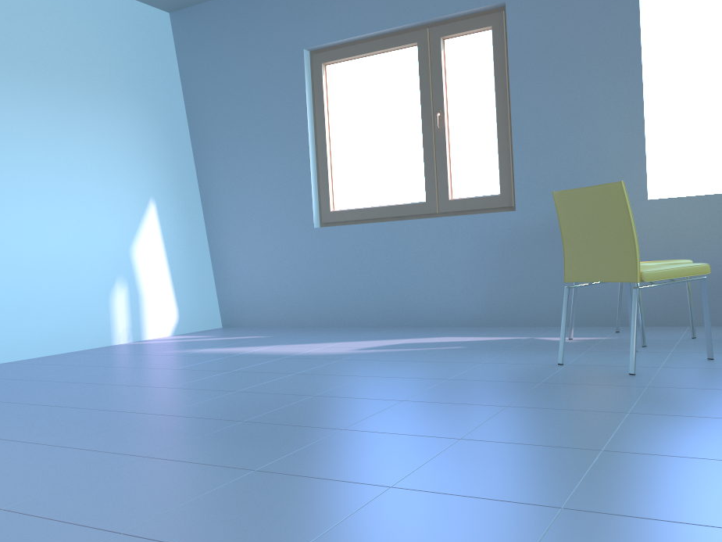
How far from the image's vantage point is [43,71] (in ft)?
14.5

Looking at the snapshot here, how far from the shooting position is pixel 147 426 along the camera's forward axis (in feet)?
6.96

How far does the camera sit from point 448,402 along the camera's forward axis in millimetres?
2209

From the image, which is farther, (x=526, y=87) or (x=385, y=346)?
(x=526, y=87)

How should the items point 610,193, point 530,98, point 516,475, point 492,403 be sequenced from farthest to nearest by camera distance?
point 530,98
point 610,193
point 492,403
point 516,475

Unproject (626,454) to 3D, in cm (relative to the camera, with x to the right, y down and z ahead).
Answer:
(60, 41, 155)

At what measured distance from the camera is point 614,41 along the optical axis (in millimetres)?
3905

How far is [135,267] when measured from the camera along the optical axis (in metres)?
4.79

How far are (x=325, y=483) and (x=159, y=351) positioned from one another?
2.82m

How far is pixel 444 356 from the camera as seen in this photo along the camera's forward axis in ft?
10.5

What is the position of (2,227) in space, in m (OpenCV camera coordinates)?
(-2.05, -0.25, 4.00)

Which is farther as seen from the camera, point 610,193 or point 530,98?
point 530,98

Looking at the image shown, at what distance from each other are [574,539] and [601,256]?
1.67 m

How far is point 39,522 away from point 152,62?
179 inches

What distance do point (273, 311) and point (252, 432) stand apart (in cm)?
323

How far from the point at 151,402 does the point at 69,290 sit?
6.98ft

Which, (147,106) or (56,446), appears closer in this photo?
(56,446)

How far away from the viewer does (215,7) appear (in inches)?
209

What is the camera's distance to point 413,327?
4.60m

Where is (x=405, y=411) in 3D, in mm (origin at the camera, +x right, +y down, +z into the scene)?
(137, 430, 2110)

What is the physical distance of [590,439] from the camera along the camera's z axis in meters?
1.68

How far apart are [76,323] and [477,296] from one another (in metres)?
2.52

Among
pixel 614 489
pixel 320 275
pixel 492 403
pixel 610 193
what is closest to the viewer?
pixel 614 489
